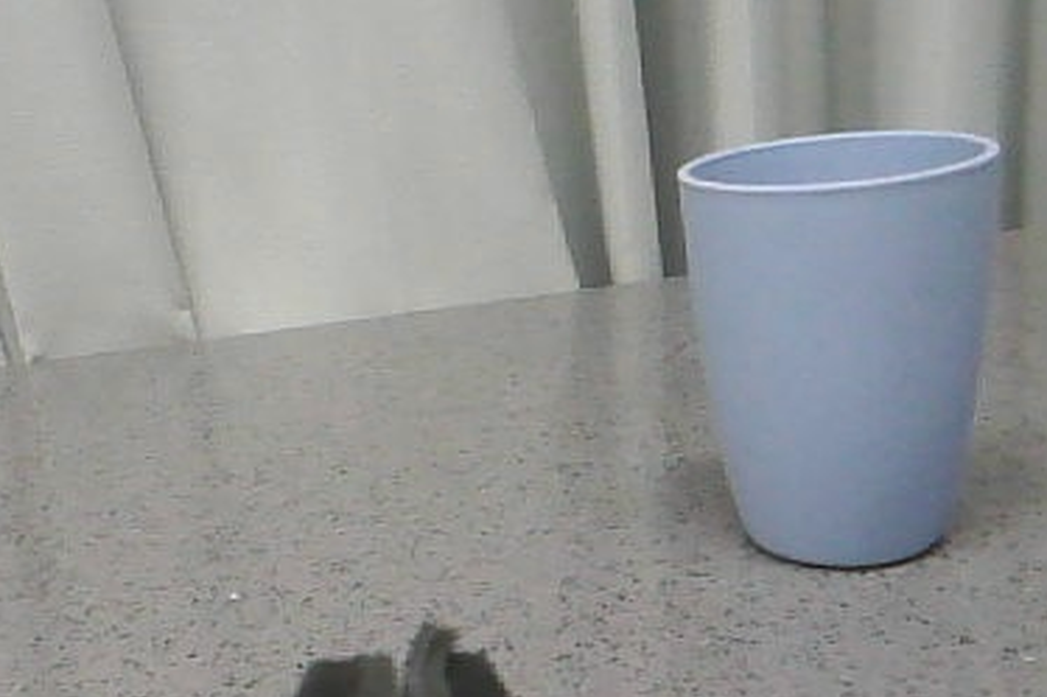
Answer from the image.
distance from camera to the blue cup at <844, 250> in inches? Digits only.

12.8

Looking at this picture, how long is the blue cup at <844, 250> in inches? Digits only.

4.7

